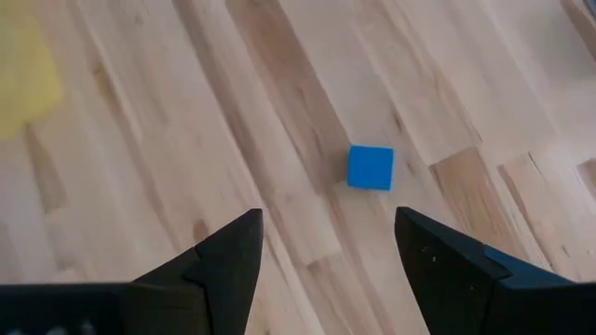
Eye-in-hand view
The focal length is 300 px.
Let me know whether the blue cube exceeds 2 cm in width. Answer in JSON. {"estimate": true}
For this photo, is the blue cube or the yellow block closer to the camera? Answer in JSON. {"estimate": "blue cube"}
